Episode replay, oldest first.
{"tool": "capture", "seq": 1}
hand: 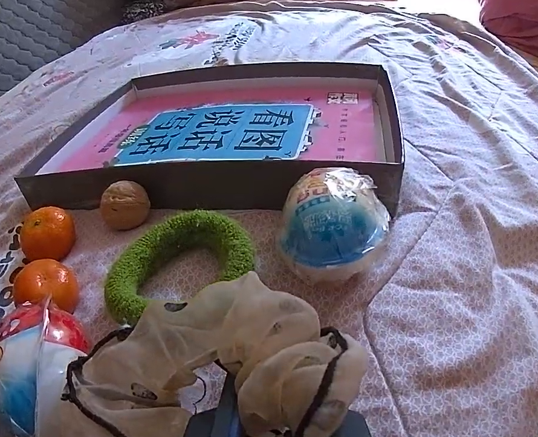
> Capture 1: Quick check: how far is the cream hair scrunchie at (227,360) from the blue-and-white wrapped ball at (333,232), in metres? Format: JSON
{"estimate_m": 0.073}
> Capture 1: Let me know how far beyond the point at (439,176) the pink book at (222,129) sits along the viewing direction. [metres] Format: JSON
{"estimate_m": 0.077}
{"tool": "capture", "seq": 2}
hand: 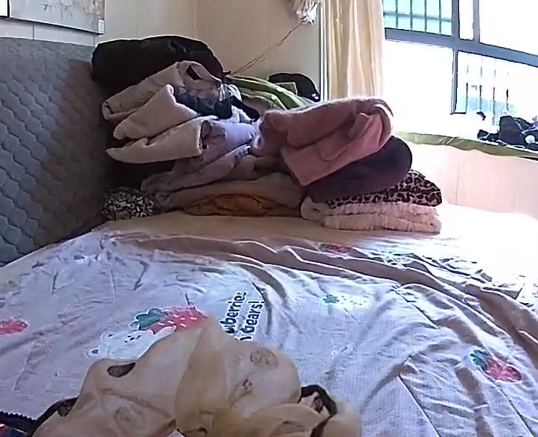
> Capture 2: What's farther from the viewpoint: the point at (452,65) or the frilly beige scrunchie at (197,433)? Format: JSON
{"estimate": "point at (452,65)"}
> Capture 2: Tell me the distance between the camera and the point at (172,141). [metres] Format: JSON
{"estimate_m": 1.267}
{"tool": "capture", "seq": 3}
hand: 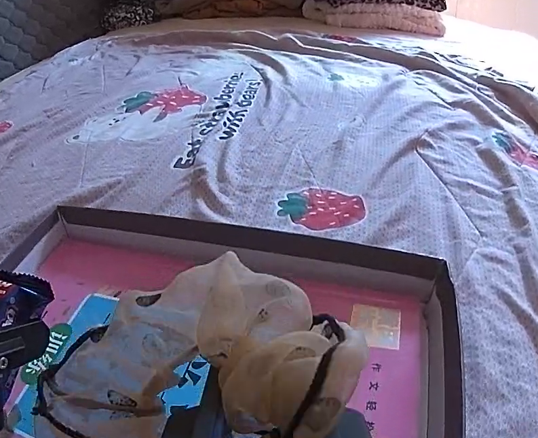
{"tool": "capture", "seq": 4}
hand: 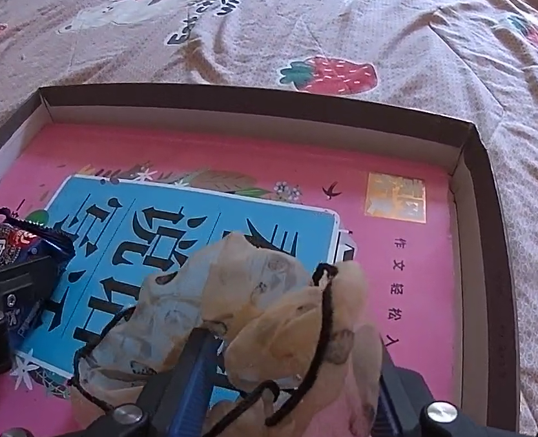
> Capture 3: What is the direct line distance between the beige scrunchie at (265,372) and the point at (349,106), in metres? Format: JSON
{"estimate_m": 0.461}
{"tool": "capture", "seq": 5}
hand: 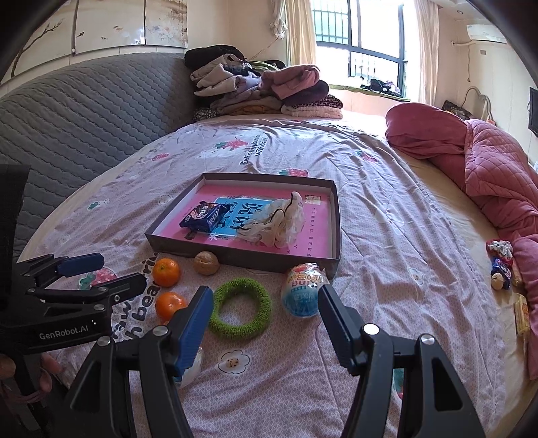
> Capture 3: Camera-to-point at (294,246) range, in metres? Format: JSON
{"estimate_m": 0.277}
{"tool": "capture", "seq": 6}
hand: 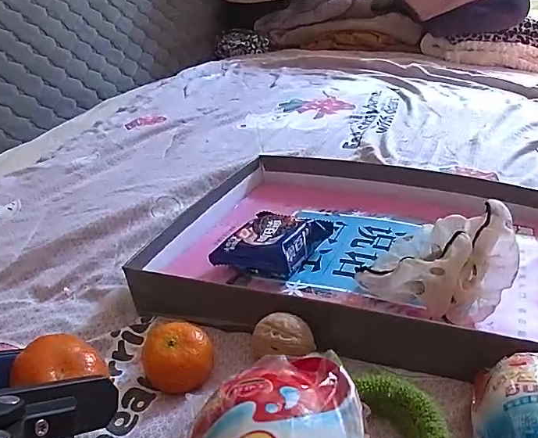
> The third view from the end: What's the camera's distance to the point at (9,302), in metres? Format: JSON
{"estimate_m": 0.128}
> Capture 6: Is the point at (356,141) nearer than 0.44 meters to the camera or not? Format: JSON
{"estimate": false}
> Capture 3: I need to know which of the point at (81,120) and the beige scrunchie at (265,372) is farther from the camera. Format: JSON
{"estimate": "point at (81,120)"}
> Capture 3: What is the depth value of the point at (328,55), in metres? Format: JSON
{"estimate_m": 0.676}
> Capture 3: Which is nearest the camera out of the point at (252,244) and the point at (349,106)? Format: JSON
{"estimate": "point at (252,244)"}
